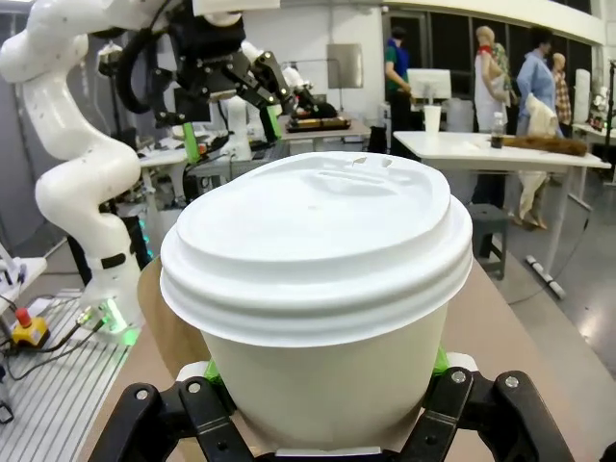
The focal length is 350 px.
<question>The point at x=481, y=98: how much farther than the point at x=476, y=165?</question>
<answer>~1.07m</answer>
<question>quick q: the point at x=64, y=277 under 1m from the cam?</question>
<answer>No</answer>
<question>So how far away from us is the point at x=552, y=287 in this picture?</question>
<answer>~1.89m</answer>
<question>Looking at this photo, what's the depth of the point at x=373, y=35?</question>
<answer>~5.21m</answer>
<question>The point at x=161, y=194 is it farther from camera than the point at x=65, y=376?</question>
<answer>Yes</answer>
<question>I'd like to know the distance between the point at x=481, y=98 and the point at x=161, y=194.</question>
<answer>~2.62m</answer>
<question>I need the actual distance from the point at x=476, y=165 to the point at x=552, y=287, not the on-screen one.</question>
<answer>~1.15m</answer>
